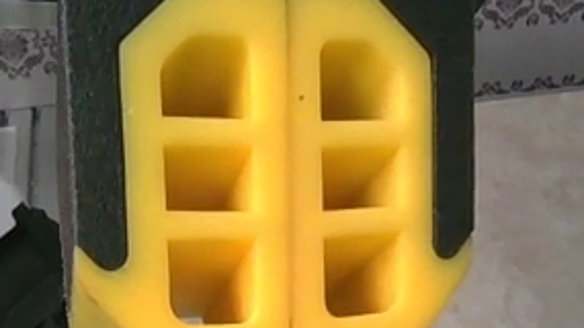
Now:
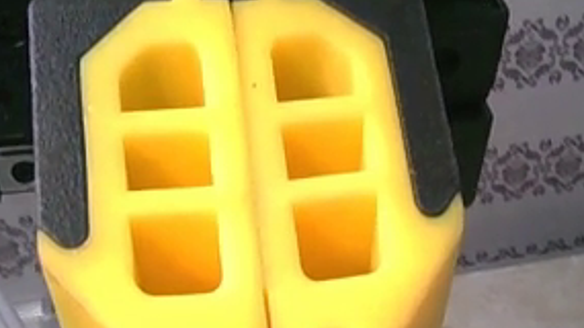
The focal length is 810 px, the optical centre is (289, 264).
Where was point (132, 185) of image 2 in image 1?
moved
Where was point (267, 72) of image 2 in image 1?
moved
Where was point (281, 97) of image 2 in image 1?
moved
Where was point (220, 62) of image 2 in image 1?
moved
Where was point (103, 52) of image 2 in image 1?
moved
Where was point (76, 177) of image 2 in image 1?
moved
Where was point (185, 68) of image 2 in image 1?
moved
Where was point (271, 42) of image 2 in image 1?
moved
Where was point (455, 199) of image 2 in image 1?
moved
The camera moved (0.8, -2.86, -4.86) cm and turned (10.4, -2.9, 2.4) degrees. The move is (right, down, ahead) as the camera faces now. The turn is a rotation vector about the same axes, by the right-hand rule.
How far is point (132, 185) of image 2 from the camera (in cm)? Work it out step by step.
In image 1: it moved, so can't triangulate
Depth by eye ≈ 10.2 cm
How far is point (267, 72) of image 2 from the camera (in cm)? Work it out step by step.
In image 1: it moved, so can't triangulate
Depth by eye ≈ 10.3 cm
